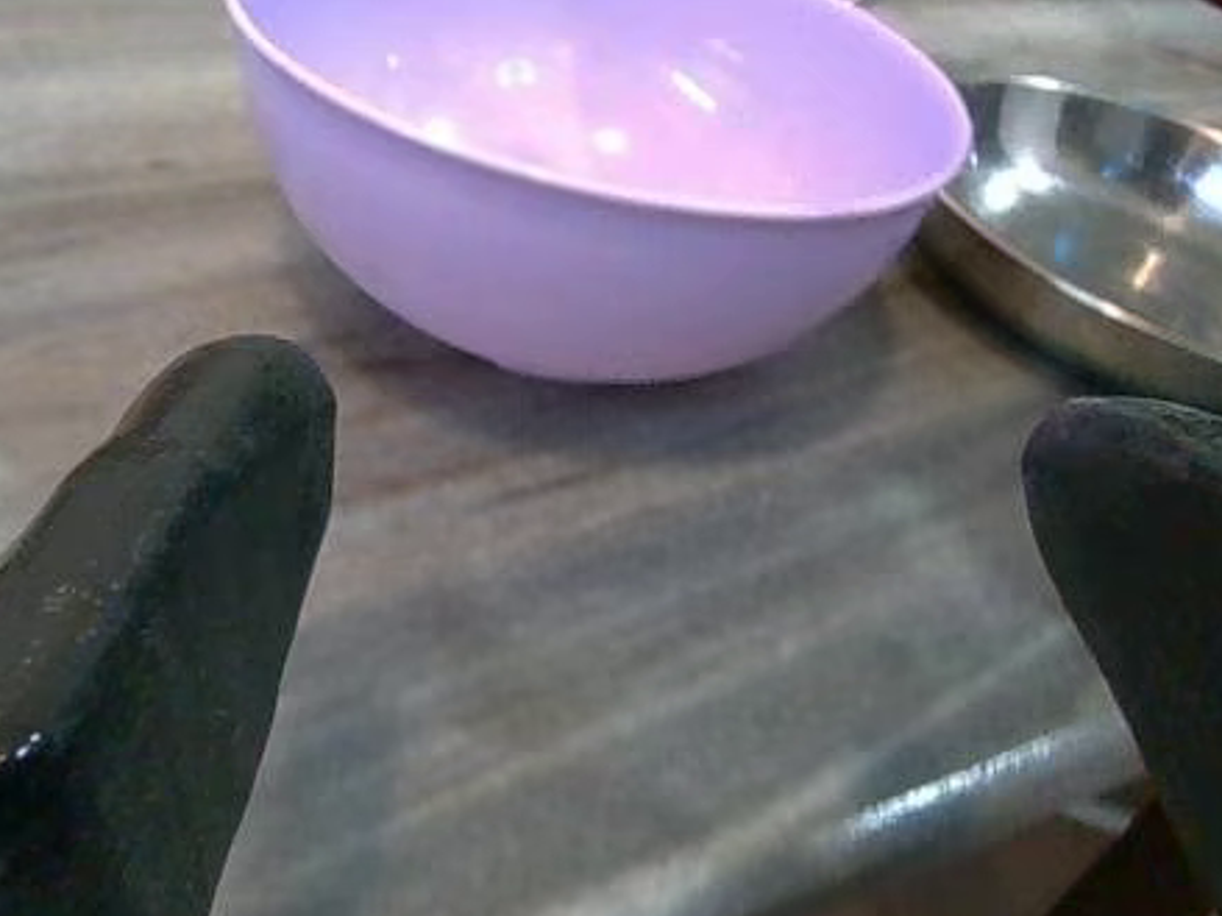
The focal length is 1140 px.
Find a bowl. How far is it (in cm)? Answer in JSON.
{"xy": [613, 154], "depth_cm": 27.7}
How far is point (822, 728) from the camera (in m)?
0.168
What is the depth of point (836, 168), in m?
0.263
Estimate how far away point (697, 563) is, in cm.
18.9
